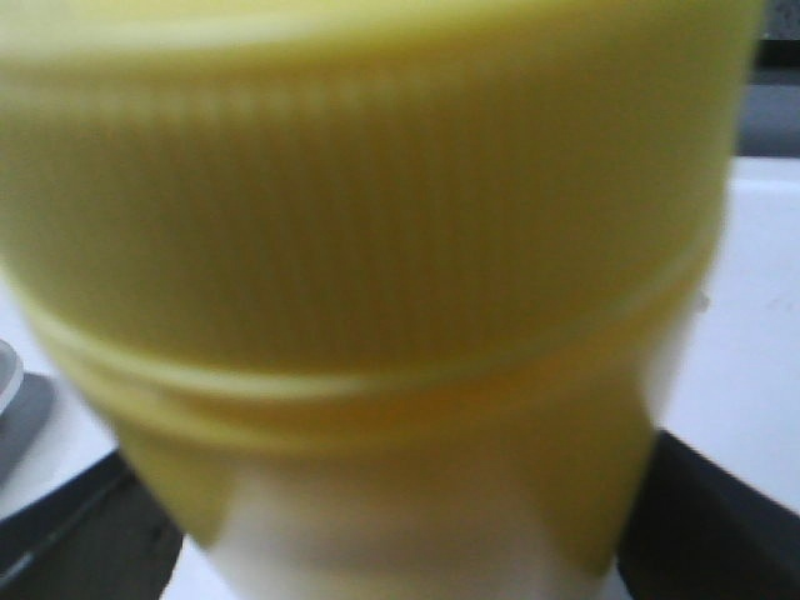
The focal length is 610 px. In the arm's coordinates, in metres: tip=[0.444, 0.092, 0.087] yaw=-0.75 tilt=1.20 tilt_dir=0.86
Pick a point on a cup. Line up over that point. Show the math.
Cup: at (363, 261)
Going straight down, the gripper lands at: (412, 454)
Gap right in the picture ≈ -0.004 m
Gap up in the picture ≈ 0.015 m
Picture right, in the arm's axes = (cos(yaw), sin(yaw)) = (cos(-0.75), sin(-0.75)) = (0.732, -0.682)
Picture up, in the arm's axes = (-sin(yaw), cos(yaw)) = (0.682, 0.732)
Move = gap right × picture right + gap up × picture up = -0.004 × (0.732, -0.682) + 0.015 × (0.682, 0.732) = (0.007, 0.014) m
New position = tip + move = (0.444, 0.092) + (0.007, 0.014) = (0.451, 0.106) m
Length of the move = √(0.007² + 0.014²) = 0.016 m
Already lined up (within 0.02 m)? 0.016 < 0.02, so yes
